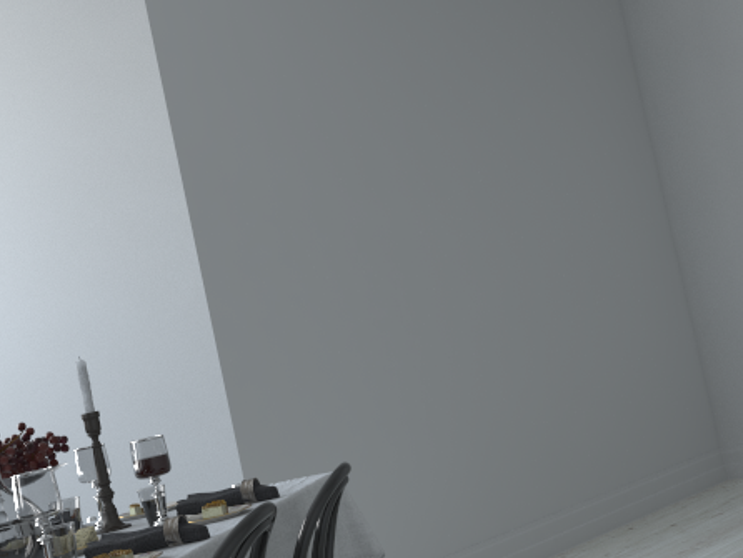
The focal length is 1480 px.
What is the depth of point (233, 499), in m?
3.607
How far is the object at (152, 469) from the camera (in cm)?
344.6
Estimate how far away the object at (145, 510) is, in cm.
395.2
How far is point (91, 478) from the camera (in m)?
3.802
